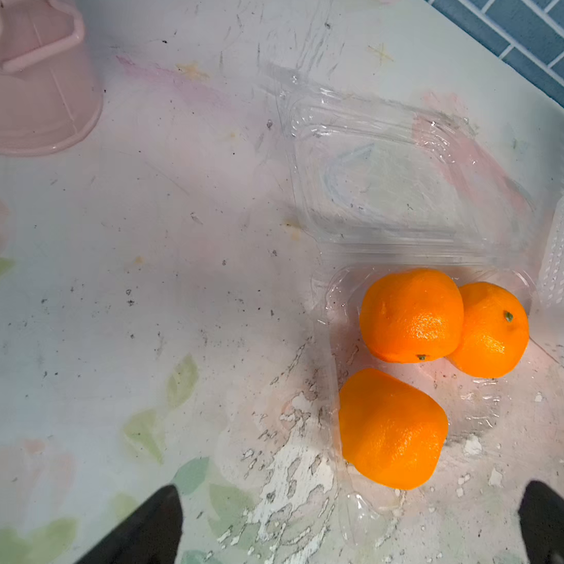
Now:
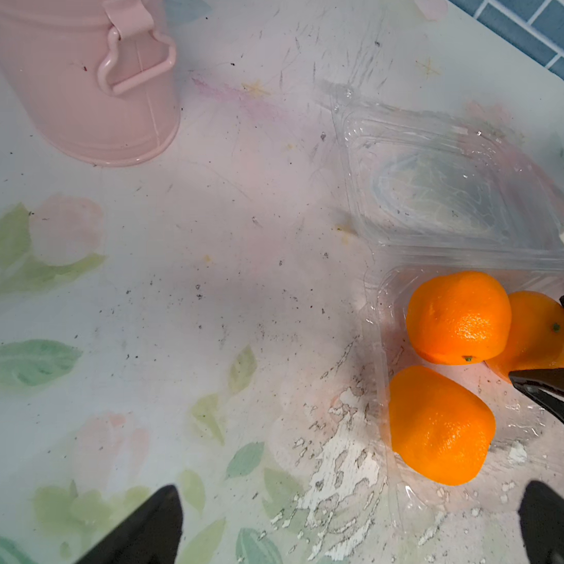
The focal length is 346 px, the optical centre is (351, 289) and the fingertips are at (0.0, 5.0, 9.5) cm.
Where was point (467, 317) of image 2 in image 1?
[419, 316]
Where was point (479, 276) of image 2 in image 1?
[431, 274]
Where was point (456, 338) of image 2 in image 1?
[408, 338]
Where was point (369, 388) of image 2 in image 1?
[322, 391]
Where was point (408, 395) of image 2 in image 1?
[359, 402]
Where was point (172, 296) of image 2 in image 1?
[98, 303]
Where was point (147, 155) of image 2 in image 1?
[63, 143]
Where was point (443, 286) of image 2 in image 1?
[395, 284]
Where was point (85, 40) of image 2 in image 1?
out of view
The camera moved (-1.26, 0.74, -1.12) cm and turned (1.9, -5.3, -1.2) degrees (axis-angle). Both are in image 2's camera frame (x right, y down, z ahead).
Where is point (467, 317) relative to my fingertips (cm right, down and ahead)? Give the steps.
In image 1: (419, 316)
Lens distortion: small
Without the rotation = (419, 316) rotated by (-1.9, 5.3, 1.2) degrees = (453, 330)
Parallax in x = 453 - 467 = -14 px
Pixels from centre = 453 - 351 = 102 px
Depth = (focal length * move right - pixels from centre * move ahead) / parallax = (346 * (-1.26) - 102 * (-1.12)) / (-14) = (-435.96 - (-114.24)) / (-14) = -321.72 / (-14) = 23.0 cm
Right of the camera ~ 7.7 cm
Down from the camera ~ 1.7 cm
Offset = (right, down, depth) - fingertips = (7.7, 1.7, 23.0) - (0.0, 5.0, 9.5) = (7.7, -3.3, 13.5) cm
Between the fingers? no
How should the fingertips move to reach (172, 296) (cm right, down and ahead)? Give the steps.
In image 1: (98, 303)
Lens distortion: small
Without the rotation = (98, 303) rotated by (-1.9, 5.3, 1.2) degrees = (143, 309)
Parallax in x = 143 - 172 = -29 px
Pixels from centre = 143 - 351 = -208 px
Depth = (focal length * move right - pixels from centre * move ahead) / parallax = (346 * (-1.26) - (-208) * (-1.12)) / (-29) = (-435.96 - 232.96) / (-29) = -668.92 / (-29) = 23.1 cm
Right of the camera = (x - centre x) * depth / focal length = (172 - 351) * 23.1 / 346 = -12.0 cm
Down from the camera = (y - centre y) * depth / focal length = (296 - 289) * 23.1 / 346 = 0.5 cm
Offset = (right, down, depth) - fingertips = (-12.0, 0.5, 23.1) - (0.0, 5.0, 9.5) = (-12.0, -4.5, 13.6) cm
Between the fingers? no
